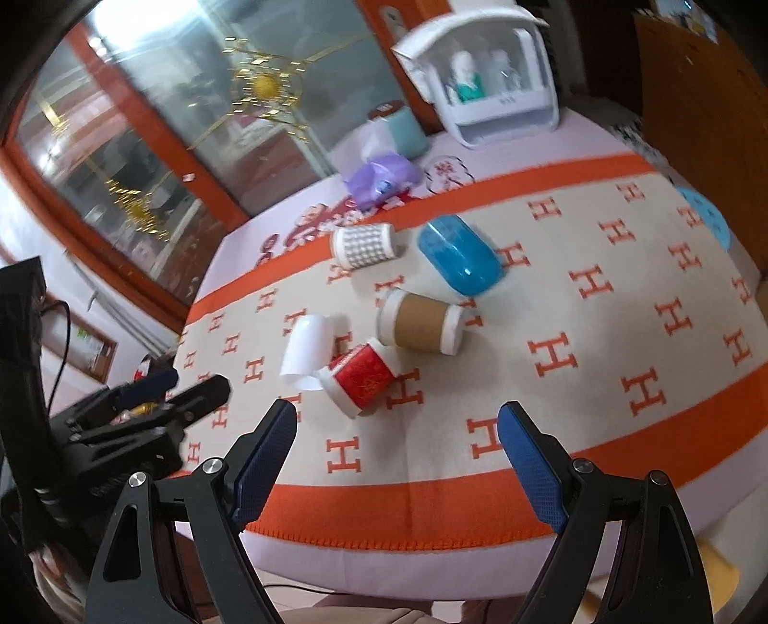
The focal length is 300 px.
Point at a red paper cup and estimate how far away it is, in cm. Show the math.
Pixel: (353, 380)
Edge pixels: (331, 399), (388, 347)
Size in pixels = sqrt((388 - 331)^2 + (399 - 347)^2) = 77 px
True size: about 8.5 cm
Distance from the camera = focal length * true size / size in pixels = 300 * 8.5 / 77 = 33.1 cm
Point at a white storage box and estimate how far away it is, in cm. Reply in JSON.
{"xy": [470, 118], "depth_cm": 47.3}
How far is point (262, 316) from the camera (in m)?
0.533
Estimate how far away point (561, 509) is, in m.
0.064
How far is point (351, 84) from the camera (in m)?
0.562
